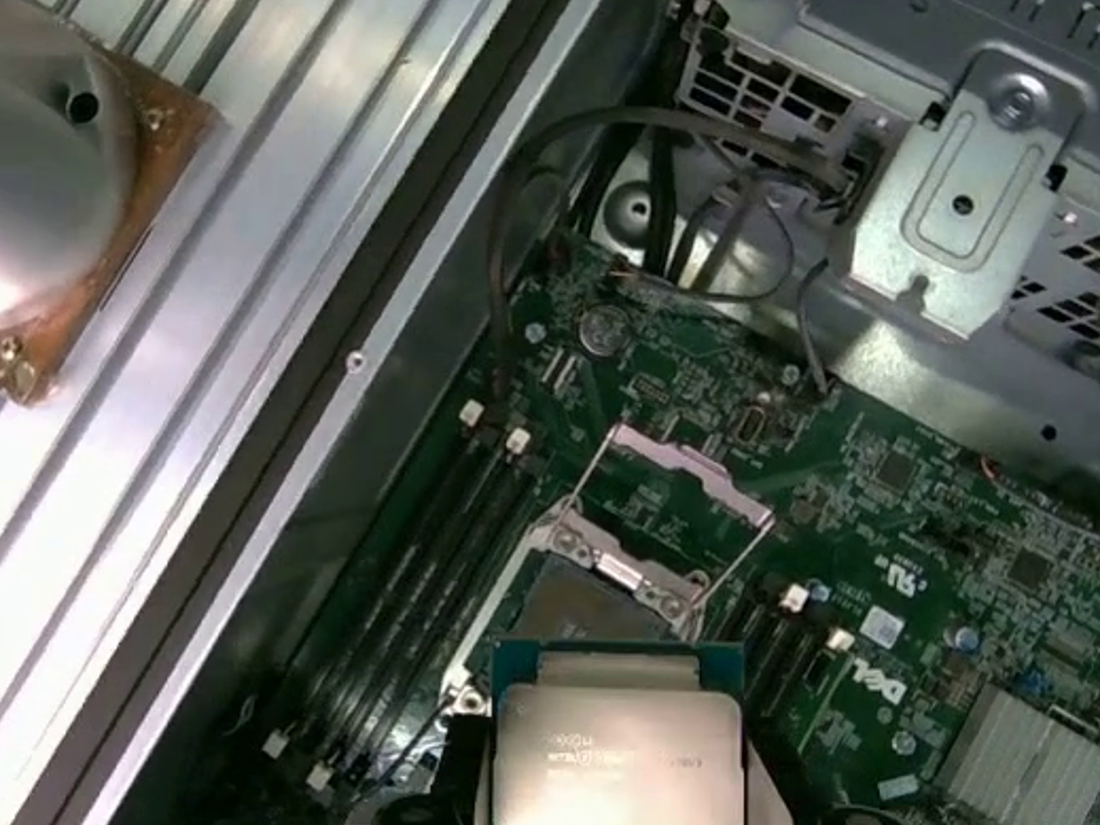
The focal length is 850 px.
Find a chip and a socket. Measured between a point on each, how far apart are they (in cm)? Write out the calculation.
Chip: at (617, 758), depth ≈ 14.7 cm
Socket: at (581, 601), depth ≈ 32.1 cm
Offset in the image plane ≈ 2.5 cm
Depth offset = 32.1 - 14.7 = 17.4 cm
Total distance = √(offset in the image plane² + depth offset²) = √(2.5² + 17.4²) = 17.6 cm
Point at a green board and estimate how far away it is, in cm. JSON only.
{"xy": [931, 556], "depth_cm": 31.5}
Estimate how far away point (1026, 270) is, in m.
0.303
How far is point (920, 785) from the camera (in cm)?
30.5
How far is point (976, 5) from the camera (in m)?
0.257
